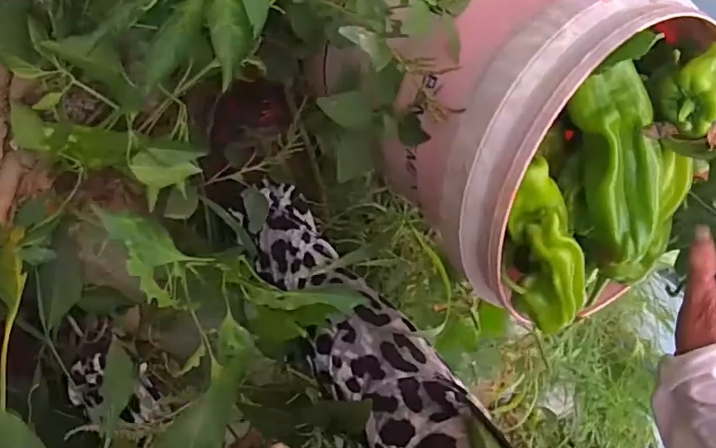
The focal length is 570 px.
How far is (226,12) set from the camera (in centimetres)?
36.5

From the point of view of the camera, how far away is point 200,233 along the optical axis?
0.65 metres

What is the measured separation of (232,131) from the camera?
1.936ft

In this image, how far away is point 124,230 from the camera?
1.077 ft

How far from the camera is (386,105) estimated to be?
449mm

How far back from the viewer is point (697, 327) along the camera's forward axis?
1.163 feet

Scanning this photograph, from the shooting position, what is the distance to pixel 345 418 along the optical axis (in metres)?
0.47
